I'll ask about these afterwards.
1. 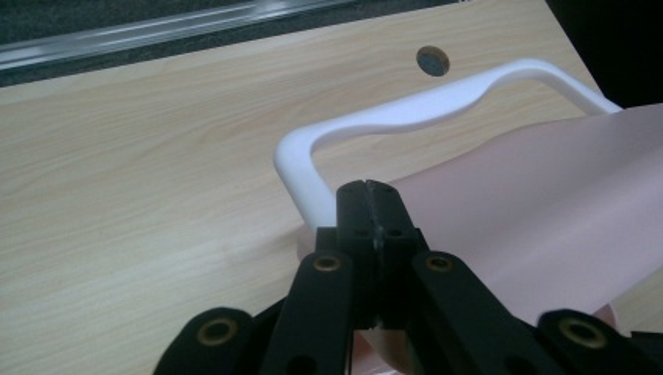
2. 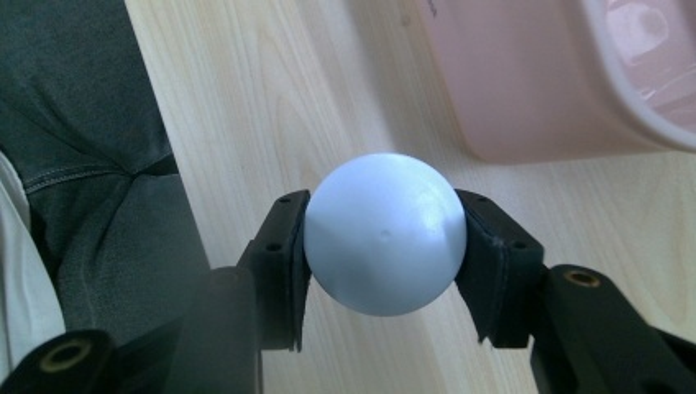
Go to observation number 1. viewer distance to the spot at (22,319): 0.30 m
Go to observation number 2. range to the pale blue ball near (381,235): 0.08 m
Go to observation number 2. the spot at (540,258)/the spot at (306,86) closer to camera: the spot at (540,258)
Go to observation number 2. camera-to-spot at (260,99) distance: 0.21 m
